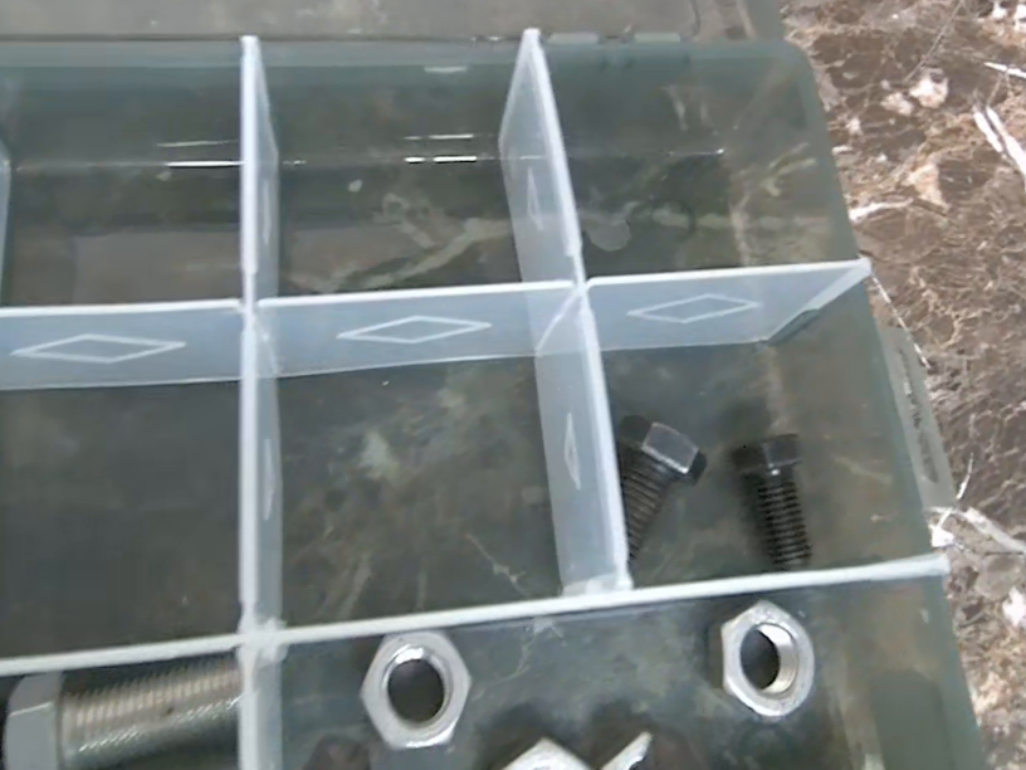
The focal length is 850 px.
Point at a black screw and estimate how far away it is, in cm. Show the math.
Pixel: (765, 462)
Opposite edges: (763, 442), (805, 565)
Apparent size = √((805 − 763)² + (565 − 442)²) = 130 px
Physical size ≈ 3.4 cm
Distance from the camera = focal length × physical size / apparent size = 850 × 3.4 / 130 = 22.2 cm
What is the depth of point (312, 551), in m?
0.217
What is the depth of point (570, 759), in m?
0.196
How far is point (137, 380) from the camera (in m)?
0.220
